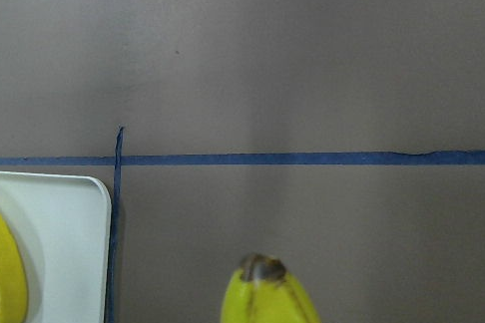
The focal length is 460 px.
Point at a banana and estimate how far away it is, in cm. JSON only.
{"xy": [268, 310], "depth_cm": 12.7}
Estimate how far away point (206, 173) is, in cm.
43.5
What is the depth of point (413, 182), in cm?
33.5
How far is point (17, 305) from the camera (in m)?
0.530
